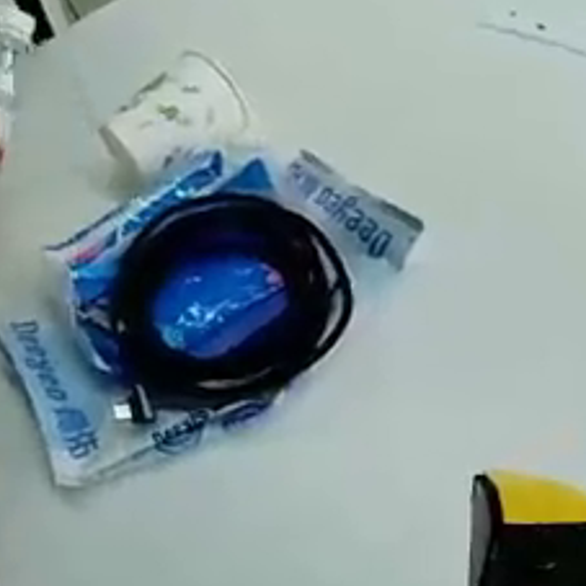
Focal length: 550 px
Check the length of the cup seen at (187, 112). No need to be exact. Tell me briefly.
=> My estimate is 88 millimeters.
